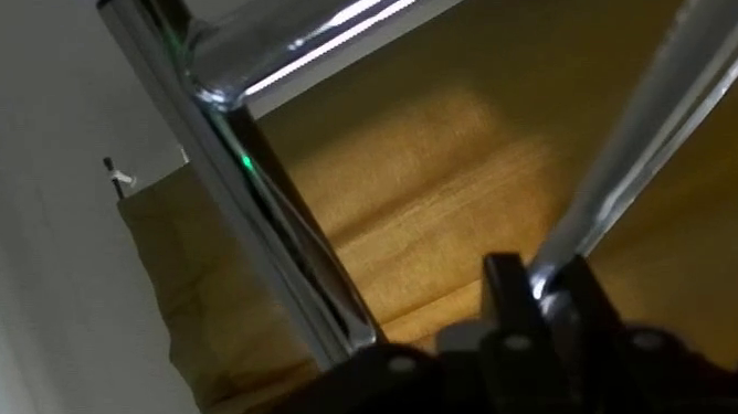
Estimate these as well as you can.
From the look of it, point [306, 325] is 0.27 m from the camera.
From where the picture was taken, point [90, 321] is about 1.64 m away.
From the viewpoint of this photo, point [719, 139] is 1.28 m away.
